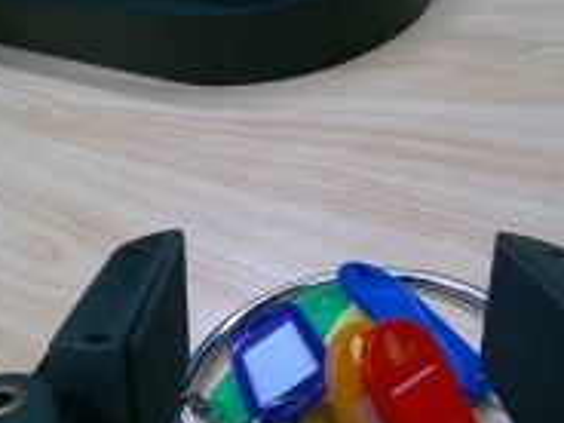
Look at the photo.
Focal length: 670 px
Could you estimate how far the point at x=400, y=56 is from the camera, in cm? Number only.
25.9
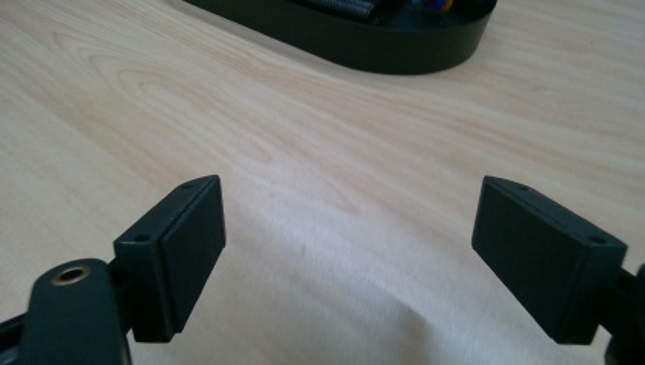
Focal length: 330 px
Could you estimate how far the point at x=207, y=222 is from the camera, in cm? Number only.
8.7
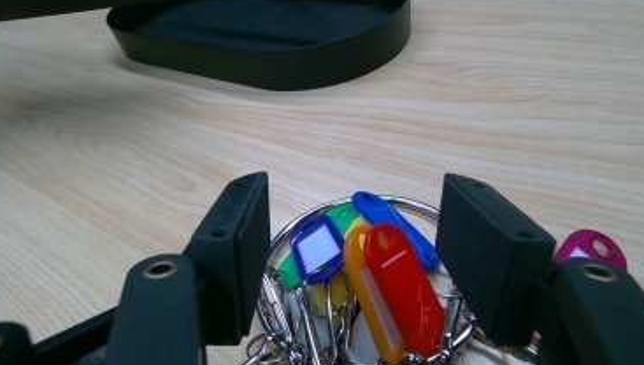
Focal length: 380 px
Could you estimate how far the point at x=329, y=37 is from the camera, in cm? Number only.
30.7
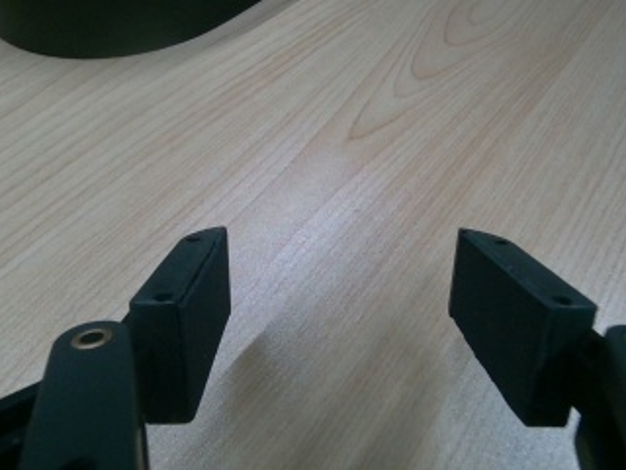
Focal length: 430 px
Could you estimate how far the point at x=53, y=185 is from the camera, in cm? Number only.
14.7
